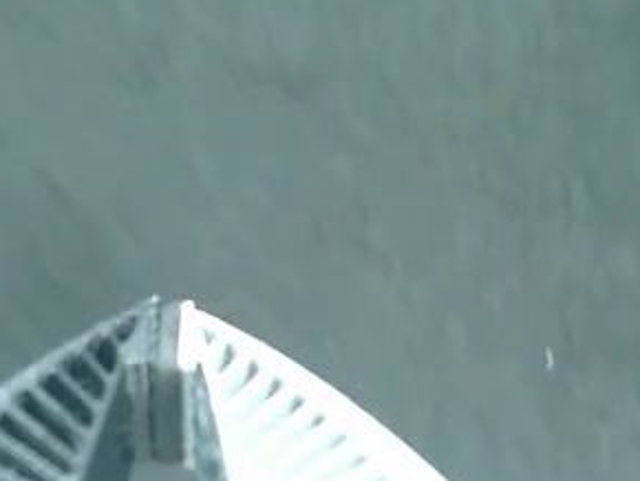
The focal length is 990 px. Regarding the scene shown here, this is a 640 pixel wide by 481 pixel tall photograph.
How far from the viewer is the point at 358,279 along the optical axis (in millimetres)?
182

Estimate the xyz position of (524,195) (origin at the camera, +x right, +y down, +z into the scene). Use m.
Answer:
(0.036, -0.008, 0.180)

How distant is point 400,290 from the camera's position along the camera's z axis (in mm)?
181

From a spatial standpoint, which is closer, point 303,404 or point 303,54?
point 303,404

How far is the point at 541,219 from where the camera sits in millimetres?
179

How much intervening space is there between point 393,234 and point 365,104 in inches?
1.01

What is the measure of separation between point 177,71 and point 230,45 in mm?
12

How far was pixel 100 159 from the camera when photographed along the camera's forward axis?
0.195 metres

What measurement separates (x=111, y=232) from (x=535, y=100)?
8.3 centimetres

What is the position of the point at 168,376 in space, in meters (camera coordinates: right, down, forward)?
(-0.019, 0.017, 0.123)

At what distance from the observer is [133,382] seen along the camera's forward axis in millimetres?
120

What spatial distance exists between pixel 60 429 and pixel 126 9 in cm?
11.5

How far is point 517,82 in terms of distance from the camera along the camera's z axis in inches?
7.25

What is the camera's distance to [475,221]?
7.11 inches

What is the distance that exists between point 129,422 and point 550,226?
0.292 feet

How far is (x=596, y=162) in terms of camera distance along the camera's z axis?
0.587ft

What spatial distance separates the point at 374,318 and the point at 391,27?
56 millimetres

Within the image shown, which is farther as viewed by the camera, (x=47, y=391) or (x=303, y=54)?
(x=303, y=54)

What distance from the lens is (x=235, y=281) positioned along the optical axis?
0.186 meters

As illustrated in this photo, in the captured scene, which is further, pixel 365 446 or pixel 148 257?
pixel 148 257

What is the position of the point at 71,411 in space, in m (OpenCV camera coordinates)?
(-0.028, 0.019, 0.111)
